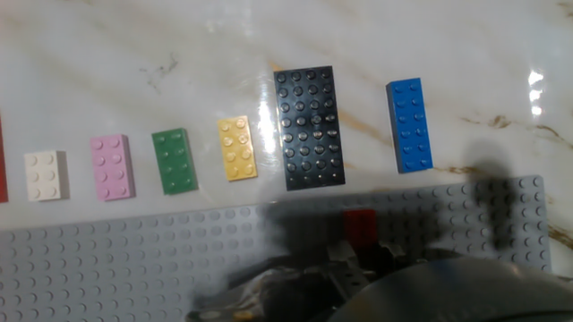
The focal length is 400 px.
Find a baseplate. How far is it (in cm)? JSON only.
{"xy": [122, 269], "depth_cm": 21.1}
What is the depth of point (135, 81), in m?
0.215
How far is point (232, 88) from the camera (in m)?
0.218
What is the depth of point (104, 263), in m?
0.211
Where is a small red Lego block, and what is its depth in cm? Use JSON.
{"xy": [361, 233], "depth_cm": 21.4}
